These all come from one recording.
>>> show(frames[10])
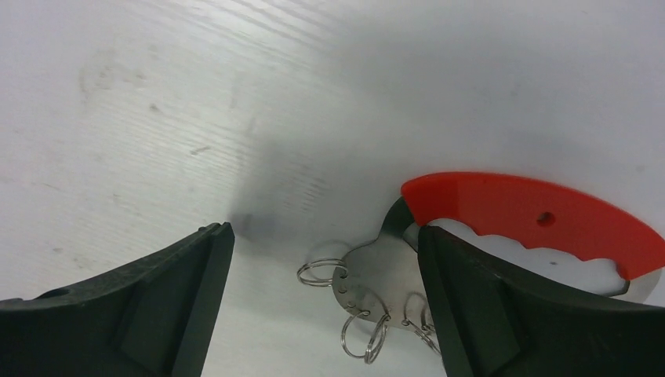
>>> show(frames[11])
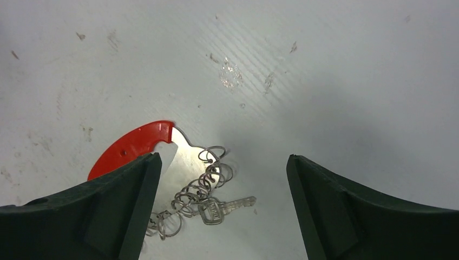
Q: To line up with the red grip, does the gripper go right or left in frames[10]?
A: right
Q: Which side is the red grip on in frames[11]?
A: left
